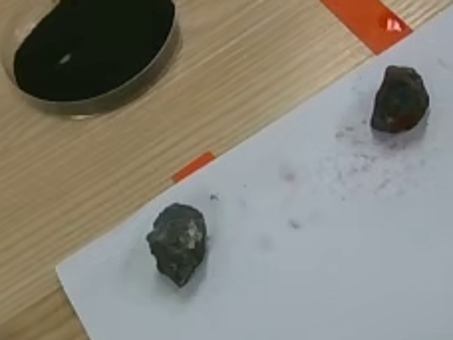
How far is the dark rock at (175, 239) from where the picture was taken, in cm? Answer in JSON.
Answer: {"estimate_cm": 29.2}
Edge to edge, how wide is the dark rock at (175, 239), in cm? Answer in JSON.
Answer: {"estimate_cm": 2.3}
